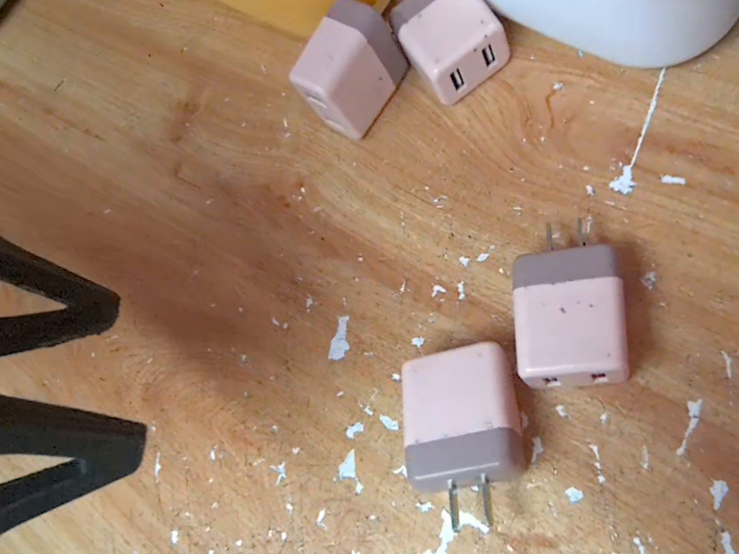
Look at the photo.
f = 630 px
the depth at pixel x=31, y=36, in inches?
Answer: 18.5 in from the camera.
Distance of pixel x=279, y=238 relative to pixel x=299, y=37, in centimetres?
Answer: 11.5 cm
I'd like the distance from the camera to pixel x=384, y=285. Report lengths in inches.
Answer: The camera is 11.5 in from pixel x=384, y=285.
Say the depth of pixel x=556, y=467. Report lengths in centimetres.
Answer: Somewhere near 23.0 cm.
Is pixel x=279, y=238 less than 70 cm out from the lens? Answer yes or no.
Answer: Yes
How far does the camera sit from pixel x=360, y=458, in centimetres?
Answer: 26.6 cm from the camera.
